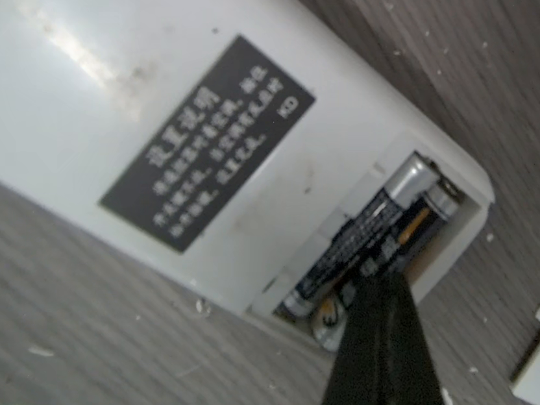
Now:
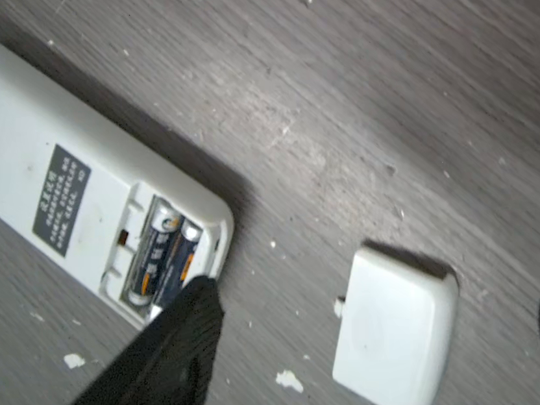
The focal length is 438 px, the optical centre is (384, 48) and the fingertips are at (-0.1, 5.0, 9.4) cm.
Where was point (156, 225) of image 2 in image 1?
[396, 196]
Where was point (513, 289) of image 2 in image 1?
out of view
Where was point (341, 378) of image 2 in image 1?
[523, 393]
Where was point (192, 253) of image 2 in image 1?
[436, 238]
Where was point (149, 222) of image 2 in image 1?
[386, 193]
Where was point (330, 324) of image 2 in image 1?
[523, 332]
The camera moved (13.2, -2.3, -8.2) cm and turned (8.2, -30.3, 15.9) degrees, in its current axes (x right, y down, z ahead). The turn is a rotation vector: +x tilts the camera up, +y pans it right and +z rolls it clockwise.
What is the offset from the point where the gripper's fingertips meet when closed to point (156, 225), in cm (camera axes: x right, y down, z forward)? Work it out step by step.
Match in image 1: (396, 196)
Lens distortion: small
Corrected for the turn = (396, 196) rotated by (-8.2, 30.3, -15.9) degrees = (732, 262)
Parallax in x = 732 − 156 = 576 px
Pixels from centre = 732 − 384 = 348 px
Depth = (focal length × move right − pixels from centre × move ahead) / parallax = (438 × 13.2 − 348 × (-8.2)) / 576 = (5781.6 − (-2853.6)) / 576 = 8635.2 / 576 = 15.0 cm
Right of the camera ≈ -7.8 cm
Down from the camera ≈ 5.7 cm
Offset = (right, down, depth) − fingertips = (-7.8, 5.7, 15.0) − (-0.1, 5.0, 9.4) = (-7.7, 0.7, 5.6) cm
Between the fingers? no
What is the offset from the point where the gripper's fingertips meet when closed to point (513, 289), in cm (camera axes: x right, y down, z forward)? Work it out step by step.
Match in image 1: out of view, so can't triangulate
Estimated depth ≈ 13.5 cm
Right of the camera ≈ 4.0 cm
Down from the camera ≈ 7.0 cm
Offset = (right, down, depth) − fingertips = (4.0, 7.0, 13.5) − (-0.1, 5.0, 9.4) = (4.1, 2.0, 4.1) cm
Between the fingers? no
